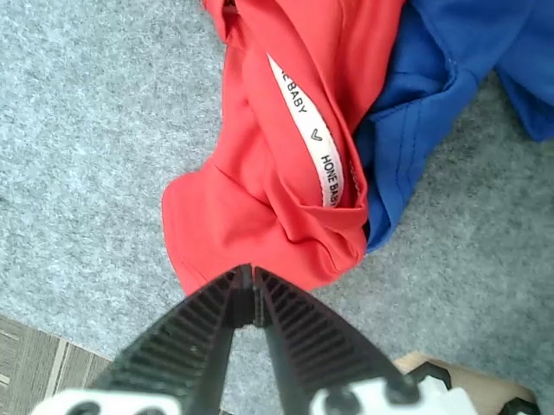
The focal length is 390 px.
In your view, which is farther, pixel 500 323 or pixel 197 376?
pixel 500 323

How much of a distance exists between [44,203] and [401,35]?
0.22m

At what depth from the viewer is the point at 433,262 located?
214 mm

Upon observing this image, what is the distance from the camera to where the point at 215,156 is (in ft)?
0.58

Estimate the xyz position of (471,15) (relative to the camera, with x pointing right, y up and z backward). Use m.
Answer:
(0.076, 0.075, -0.151)

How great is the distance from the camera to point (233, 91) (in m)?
0.21

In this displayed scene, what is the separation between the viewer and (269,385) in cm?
24.5

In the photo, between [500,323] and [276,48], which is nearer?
[276,48]

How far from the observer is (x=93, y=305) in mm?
253

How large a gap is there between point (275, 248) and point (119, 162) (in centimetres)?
11.1

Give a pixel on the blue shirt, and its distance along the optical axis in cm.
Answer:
(449, 79), 15.9 cm

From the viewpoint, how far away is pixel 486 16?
0.15 m

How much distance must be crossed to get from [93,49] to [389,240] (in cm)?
19.7

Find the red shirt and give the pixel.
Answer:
(268, 173)

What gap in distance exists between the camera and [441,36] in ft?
0.51

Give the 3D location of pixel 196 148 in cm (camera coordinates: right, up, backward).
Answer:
(-4.5, 3.5, -22.3)

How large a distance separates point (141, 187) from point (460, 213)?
0.591 feet

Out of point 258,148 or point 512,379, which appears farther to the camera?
point 512,379

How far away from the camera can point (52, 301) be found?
25.6 centimetres
